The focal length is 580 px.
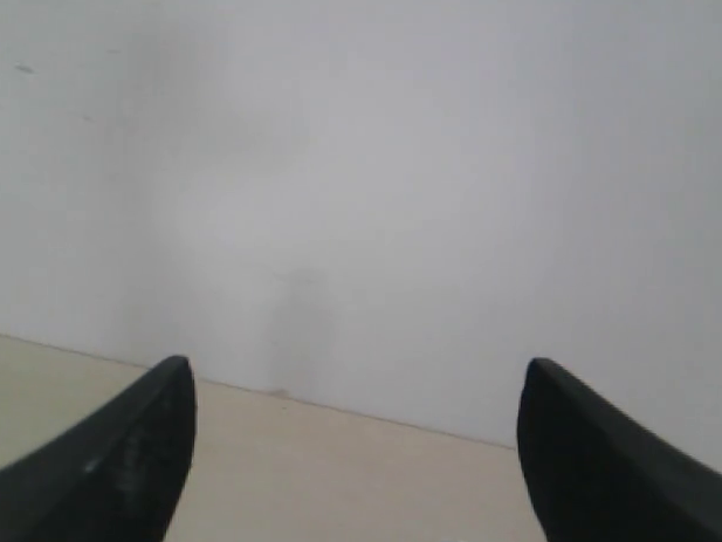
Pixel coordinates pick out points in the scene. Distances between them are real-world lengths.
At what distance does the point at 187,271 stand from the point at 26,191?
0.184 m

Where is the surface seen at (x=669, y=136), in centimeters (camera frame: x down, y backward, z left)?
(-10.5, -44.7, -24.0)

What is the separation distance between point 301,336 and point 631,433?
526mm

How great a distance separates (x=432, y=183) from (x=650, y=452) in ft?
1.416

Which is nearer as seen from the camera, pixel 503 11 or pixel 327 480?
pixel 503 11

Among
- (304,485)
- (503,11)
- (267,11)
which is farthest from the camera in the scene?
(304,485)

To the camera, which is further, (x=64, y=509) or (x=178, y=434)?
(x=178, y=434)

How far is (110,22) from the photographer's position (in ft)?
1.653

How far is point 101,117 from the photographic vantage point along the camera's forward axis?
1.784 feet

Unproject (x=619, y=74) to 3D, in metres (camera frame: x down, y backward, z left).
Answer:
(-0.150, -0.435, -0.197)

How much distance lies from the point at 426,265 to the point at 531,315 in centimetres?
10.8

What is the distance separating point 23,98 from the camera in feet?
1.815

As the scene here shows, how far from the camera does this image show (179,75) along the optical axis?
510mm

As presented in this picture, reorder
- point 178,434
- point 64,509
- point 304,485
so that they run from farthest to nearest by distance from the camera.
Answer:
point 304,485 > point 178,434 > point 64,509

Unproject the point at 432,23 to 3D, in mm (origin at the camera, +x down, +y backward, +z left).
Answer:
(-195, -447, -56)

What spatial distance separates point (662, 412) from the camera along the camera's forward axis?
1.829 feet

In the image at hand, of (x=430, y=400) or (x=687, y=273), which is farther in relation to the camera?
(x=430, y=400)

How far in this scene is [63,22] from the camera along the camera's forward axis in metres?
0.513

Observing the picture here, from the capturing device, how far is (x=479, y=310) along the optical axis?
54.8 cm

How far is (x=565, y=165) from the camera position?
473mm

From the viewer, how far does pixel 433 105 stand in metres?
0.474

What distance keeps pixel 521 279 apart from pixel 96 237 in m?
0.429

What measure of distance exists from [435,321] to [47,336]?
17.63 inches
